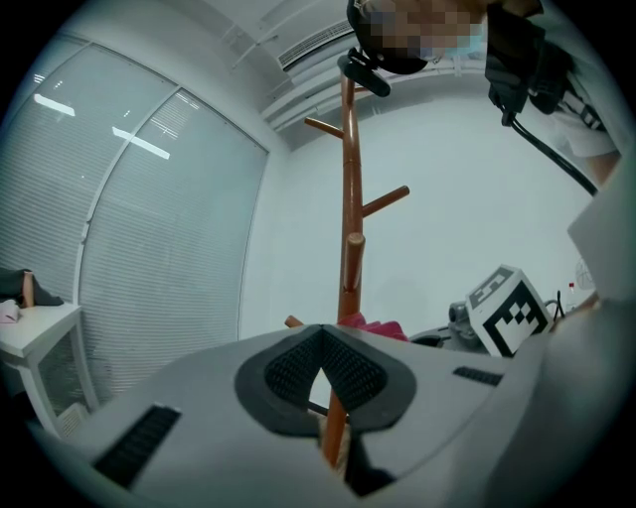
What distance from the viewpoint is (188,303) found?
688 mm

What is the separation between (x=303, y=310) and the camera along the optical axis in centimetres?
102.5

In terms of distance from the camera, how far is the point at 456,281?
59.2 centimetres

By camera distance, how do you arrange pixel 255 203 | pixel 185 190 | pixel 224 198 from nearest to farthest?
pixel 185 190 → pixel 224 198 → pixel 255 203

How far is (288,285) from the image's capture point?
3.722 feet

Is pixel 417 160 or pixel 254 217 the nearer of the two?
pixel 417 160

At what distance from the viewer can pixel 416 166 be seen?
788mm

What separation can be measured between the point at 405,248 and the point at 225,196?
3.987 ft

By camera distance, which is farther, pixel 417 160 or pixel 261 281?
pixel 261 281

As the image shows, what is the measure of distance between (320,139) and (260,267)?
1.370 meters

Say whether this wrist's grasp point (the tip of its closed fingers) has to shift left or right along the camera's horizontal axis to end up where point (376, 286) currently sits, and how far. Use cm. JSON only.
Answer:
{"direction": "right", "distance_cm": 32.4}

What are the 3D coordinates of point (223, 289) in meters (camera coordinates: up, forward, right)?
(-0.240, 0.902, -0.639)

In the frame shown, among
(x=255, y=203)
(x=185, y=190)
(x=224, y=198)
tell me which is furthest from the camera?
(x=255, y=203)

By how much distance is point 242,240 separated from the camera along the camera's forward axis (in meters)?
1.060

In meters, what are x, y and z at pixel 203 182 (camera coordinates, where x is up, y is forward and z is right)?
(0.470, 0.783, -0.746)

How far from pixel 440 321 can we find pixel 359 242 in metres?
0.833

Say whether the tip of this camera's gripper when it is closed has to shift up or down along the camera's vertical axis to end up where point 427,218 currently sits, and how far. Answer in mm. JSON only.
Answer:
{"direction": "up", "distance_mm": 252}

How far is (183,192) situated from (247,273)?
2.304ft

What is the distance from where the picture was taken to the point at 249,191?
3.621 ft

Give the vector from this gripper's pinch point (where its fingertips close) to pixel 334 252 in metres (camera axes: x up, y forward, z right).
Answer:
(0.062, 0.883, 0.104)

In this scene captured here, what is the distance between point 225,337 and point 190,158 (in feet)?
3.999

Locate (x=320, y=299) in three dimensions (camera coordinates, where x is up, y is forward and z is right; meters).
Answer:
(-0.304, 0.978, 0.019)

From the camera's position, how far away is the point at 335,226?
102.6cm

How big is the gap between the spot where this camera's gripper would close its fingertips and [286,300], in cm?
108.0

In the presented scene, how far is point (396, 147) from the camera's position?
879 mm

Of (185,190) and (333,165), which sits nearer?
(185,190)

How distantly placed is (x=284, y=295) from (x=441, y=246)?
3.583 feet
